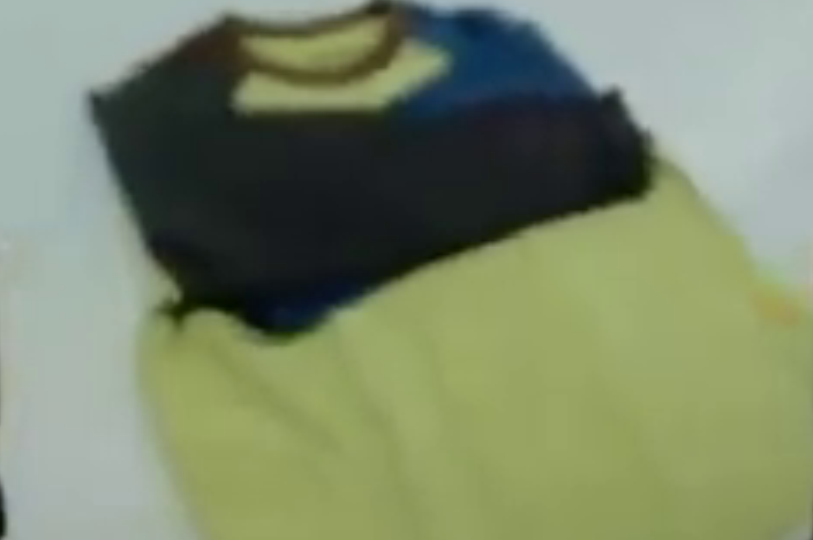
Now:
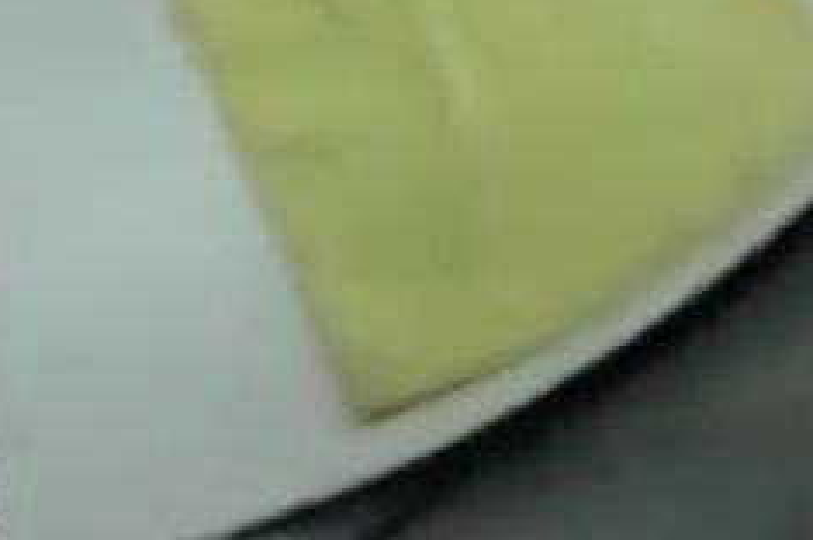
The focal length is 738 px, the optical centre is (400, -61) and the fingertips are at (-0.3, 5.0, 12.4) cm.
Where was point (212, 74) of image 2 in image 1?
[193, 507]
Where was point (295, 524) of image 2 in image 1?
out of view
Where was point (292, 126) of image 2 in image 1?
out of view
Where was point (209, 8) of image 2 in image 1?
[185, 430]
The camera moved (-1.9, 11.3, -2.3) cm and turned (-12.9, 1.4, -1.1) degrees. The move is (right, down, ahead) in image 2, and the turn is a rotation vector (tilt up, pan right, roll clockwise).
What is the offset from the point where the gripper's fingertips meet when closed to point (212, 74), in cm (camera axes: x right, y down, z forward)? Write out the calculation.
Match in image 1: (193, 507)
Lens distortion: too large to triangulate
Depth: about 29.2 cm
Right of the camera: about -7.7 cm
Down from the camera: about 5.5 cm
From the fingertips = (right, down, depth) - fingertips = (-7.7, 5.5, 29.2) - (-0.3, 5.0, 12.4) = (-7.4, 0.5, 16.8) cm
Is that point where the fingertips would close? no
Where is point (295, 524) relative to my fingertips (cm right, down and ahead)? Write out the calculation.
Match in image 1: out of view, so can't triangulate
Depth: about 18.2 cm
Right of the camera: about -3.4 cm
Down from the camera: about 19.0 cm
From the fingertips = (right, down, depth) - fingertips = (-3.4, 19.0, 18.2) - (-0.3, 5.0, 12.4) = (-3.1, 14.0, 5.8) cm
Is that point where the fingertips would close? no
